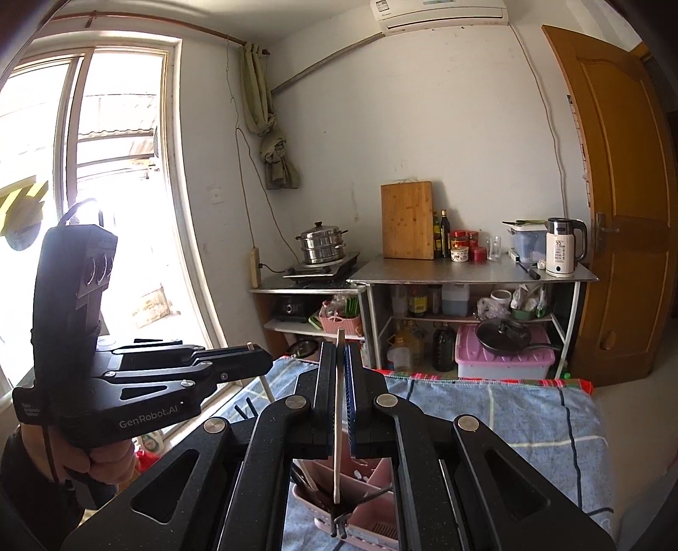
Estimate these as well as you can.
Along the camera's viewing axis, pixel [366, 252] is 1.66m out.
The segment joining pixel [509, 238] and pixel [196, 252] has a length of 1.70m.
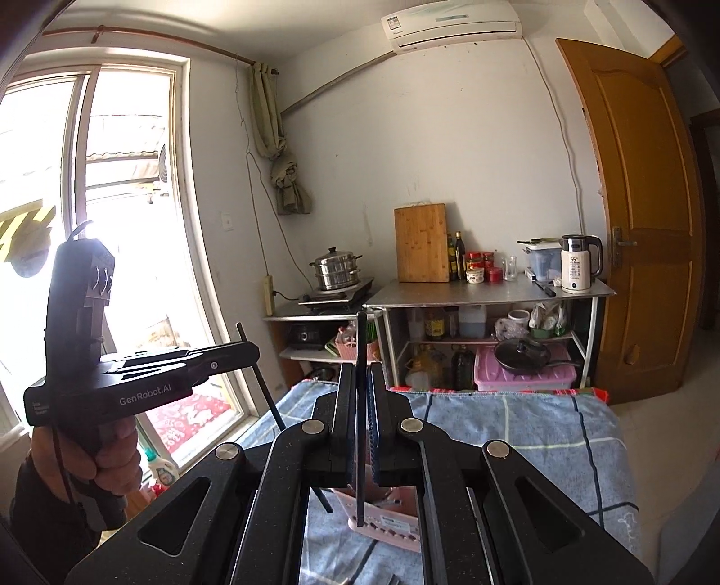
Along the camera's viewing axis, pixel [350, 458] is 0.07m out.
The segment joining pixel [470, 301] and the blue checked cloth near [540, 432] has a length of 0.79m.
